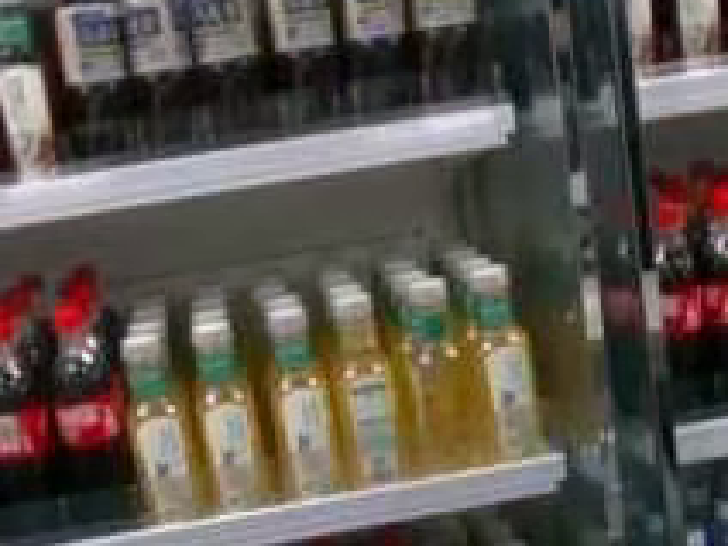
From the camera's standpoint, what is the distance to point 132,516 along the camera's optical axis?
1.148m

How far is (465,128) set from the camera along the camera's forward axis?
3.773 ft

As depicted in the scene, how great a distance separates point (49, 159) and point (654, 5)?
0.640 meters

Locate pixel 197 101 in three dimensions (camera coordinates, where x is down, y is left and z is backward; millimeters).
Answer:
(-171, 169, -1158)

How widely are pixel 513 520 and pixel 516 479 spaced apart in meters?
0.239

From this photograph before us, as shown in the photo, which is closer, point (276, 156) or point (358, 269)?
point (276, 156)

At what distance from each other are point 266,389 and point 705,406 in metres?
0.472

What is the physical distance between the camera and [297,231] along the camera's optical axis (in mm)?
1442

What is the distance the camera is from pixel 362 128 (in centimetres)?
114.1

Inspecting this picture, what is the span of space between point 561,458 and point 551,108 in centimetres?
35.6

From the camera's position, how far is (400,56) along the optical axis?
118.7 cm

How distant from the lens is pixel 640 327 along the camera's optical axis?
1078 mm

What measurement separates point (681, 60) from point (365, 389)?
478mm

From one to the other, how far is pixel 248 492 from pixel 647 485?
39.8 centimetres

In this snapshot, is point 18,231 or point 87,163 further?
point 18,231

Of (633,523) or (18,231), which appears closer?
(633,523)

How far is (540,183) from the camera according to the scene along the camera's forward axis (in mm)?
1131

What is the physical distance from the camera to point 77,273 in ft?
4.365

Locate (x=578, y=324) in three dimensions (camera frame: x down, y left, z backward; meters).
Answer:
(0.051, -0.206, -1.097)

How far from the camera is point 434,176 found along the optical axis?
1447 millimetres

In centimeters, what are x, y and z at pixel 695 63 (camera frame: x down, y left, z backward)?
(-21.6, -34.5, -121.5)
